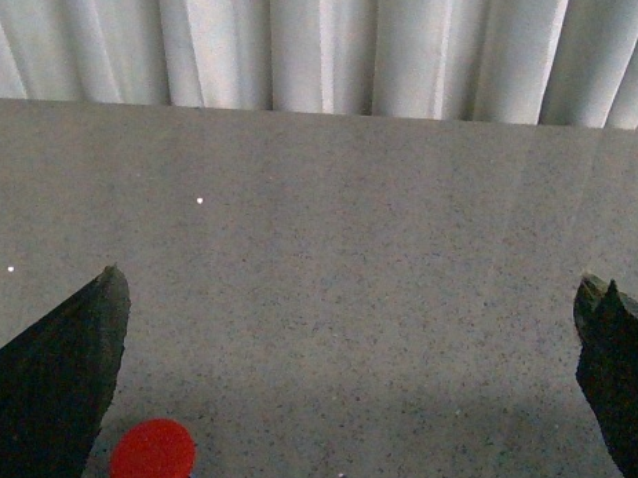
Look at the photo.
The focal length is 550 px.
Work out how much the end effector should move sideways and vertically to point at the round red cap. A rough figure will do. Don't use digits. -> left by seven centimetres, down by seventeen centimetres
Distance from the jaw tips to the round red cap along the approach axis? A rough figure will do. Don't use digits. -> seven centimetres
